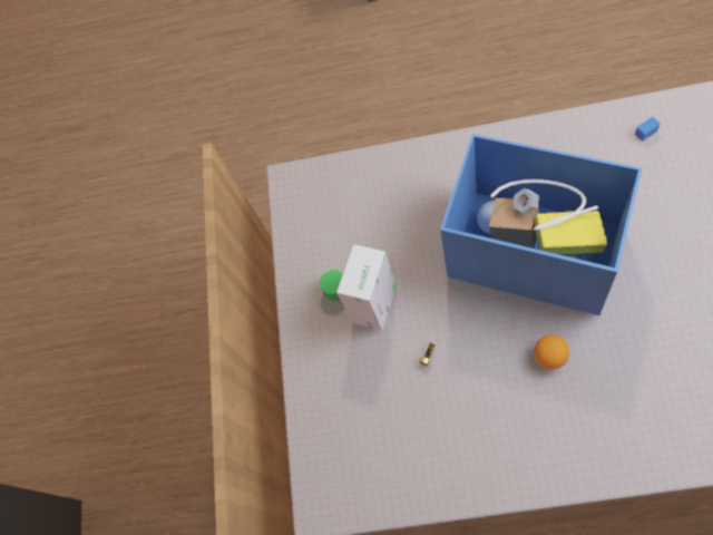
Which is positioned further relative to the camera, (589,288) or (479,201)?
(479,201)

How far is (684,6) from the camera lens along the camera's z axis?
2573 millimetres

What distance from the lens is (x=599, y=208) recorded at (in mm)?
1443

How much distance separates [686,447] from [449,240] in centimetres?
54.7

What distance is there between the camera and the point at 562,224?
1328 millimetres

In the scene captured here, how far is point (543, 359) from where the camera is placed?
4.435 ft

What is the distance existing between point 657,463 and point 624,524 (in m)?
0.784

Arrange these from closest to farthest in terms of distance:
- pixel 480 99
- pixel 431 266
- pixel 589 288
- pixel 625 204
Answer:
pixel 589 288 → pixel 625 204 → pixel 431 266 → pixel 480 99

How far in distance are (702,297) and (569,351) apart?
0.911ft

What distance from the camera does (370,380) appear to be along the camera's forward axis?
4.722 ft

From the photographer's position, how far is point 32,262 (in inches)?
102.66

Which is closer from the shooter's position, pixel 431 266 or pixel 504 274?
pixel 504 274

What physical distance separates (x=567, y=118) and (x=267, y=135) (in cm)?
131.7

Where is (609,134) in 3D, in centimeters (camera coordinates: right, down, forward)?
(52.9, -27.8, 155.9)

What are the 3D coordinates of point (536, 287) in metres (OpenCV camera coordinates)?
(0.334, 0.036, 1.387)

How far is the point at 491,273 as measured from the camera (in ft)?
4.595

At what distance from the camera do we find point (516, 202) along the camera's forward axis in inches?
53.38
